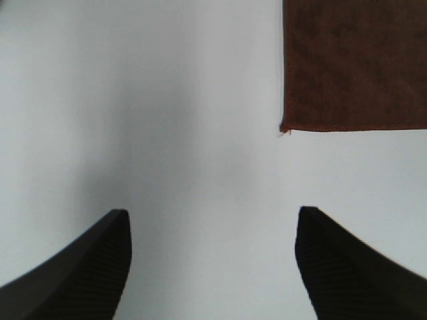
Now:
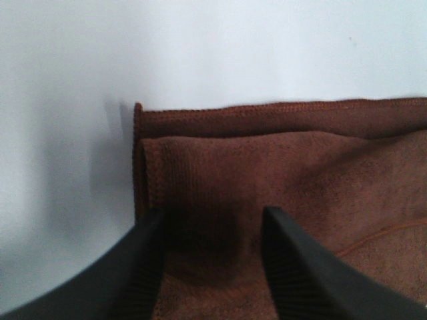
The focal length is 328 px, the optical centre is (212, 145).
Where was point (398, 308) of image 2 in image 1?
on the gripper
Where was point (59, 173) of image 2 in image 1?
out of view
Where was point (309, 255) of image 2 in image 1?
on the gripper
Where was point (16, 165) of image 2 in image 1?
out of view
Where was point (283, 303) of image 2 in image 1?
on the gripper
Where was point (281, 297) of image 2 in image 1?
on the gripper
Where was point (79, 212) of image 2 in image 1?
out of view
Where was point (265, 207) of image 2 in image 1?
on the gripper
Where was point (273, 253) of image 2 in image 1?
on the gripper
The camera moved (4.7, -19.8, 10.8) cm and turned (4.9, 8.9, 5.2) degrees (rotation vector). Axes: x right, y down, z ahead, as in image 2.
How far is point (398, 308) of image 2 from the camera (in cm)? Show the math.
Match in image 1: it moves with the camera, so can't triangulate
Depth by eye ≈ 6.1 cm
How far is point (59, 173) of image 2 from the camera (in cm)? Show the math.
Match in image 1: out of view, so can't triangulate
Depth by eye ≈ 13.9 cm
